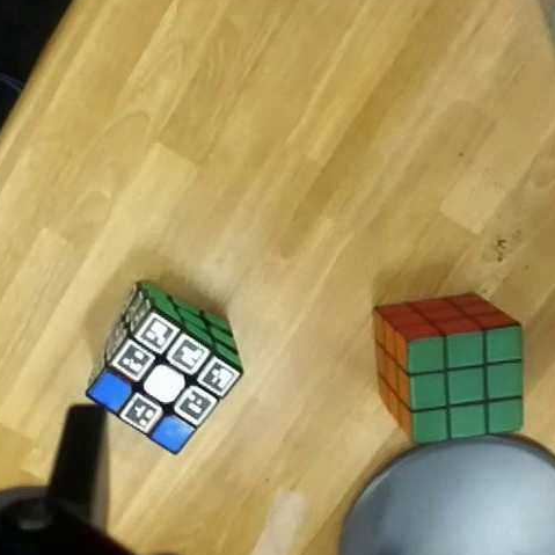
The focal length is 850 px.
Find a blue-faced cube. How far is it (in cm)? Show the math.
Pixel: (169, 369)
Endpoints: (109, 339), (223, 398)
Apparent span = √((223 − 109)² + (398 − 339)²) = 128 px
Real span ≈ 5.9 cm
Distance from the camera = focal length × real span ÷ apparent span = 850 × 5.9 ÷ 128 = 39.2 cm
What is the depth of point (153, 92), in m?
0.409
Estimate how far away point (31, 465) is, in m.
0.466
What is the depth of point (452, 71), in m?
0.415
